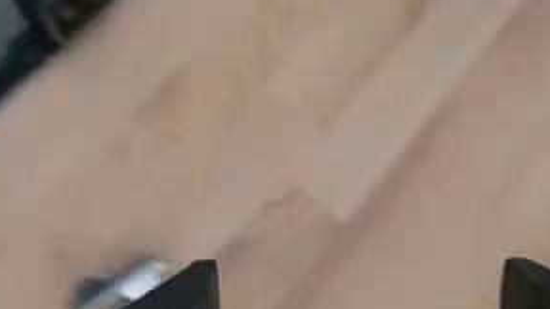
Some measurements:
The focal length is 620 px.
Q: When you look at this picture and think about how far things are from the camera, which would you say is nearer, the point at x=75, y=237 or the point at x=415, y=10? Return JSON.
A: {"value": "point at x=75, y=237"}
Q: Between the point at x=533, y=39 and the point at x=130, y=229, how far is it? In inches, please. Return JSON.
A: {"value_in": 12.0}
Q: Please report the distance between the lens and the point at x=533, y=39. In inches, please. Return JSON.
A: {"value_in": 17.1}
